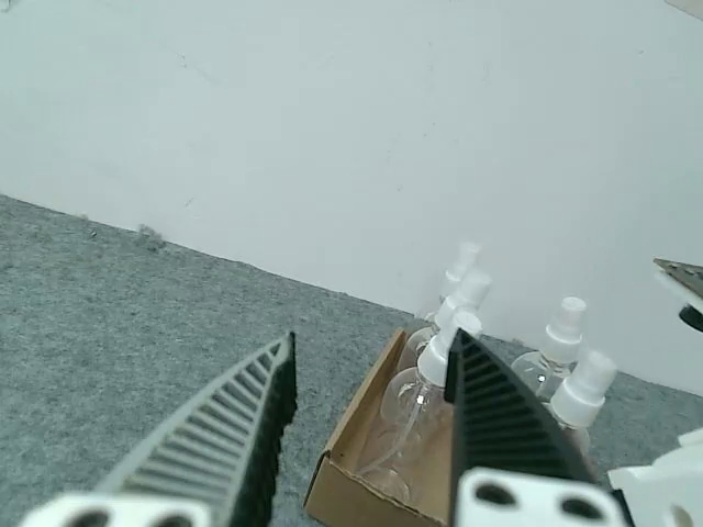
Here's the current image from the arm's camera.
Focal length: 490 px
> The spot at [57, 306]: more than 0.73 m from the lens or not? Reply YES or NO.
NO
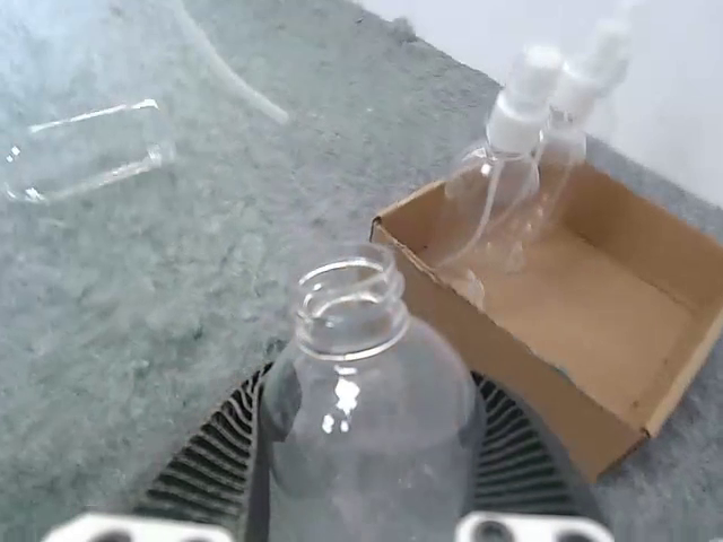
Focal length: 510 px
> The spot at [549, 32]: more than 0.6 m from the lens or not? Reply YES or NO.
NO
